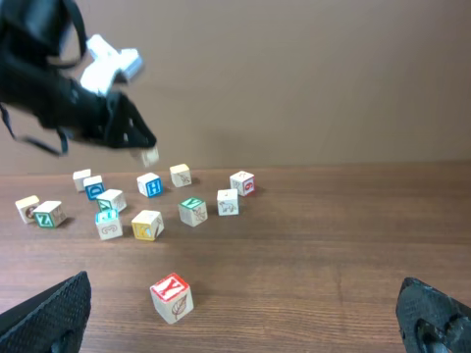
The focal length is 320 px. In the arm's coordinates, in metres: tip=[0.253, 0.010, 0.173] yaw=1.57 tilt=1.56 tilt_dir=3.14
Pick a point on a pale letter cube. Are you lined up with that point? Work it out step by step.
Pale letter cube: pixel (172, 297)
Where the gripper would land if it went straight down: below the picture
Error right in the picture ≈ -0.080 m
Error up in the picture ≈ 0.154 m
Picture right, in the arm's axes = (cos(yaw), sin(yaw)) = (cos(1.57), sin(1.57)) = (0.001, 1.000)
Picture up, in the arm's axes = (-sin(yaw), cos(yaw)) = (-1.000, 0.001)
Move = error right × picture right + error up × picture up = -0.080 × (0.001, 1.000) + 0.154 × (-1.000, 0.001) = (-0.154, -0.080) m
Goal = tip + move = (0.253, 0.010) + (-0.154, -0.080) = (0.099, -0.070) m
Distance to move = √((-0.154)² + (-0.080)²) = 0.174 m
Lined up (within 0.02 m)? 0.174 ≥ 0.02, so no
